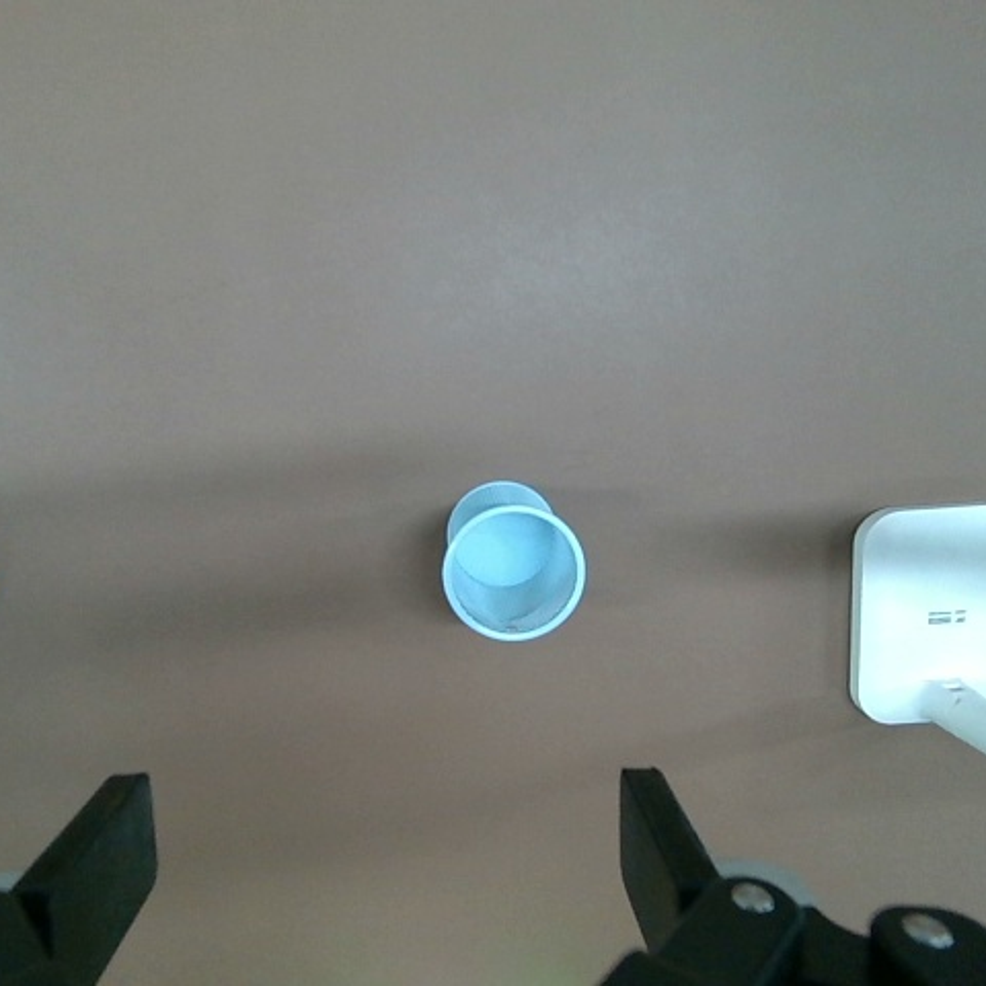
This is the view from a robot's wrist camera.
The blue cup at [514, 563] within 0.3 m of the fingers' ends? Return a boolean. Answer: False
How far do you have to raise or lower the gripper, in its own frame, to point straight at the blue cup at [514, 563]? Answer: Down 0.039 m
